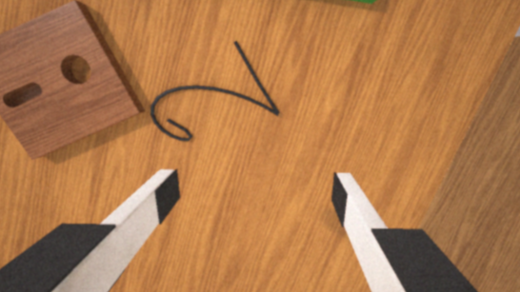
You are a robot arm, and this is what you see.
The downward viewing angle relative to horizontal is 76 deg.
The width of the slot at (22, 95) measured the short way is 0.5 in.
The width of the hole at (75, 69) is 0.9 in.
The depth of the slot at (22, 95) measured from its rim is 0.3 in.
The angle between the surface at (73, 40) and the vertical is 90 deg.
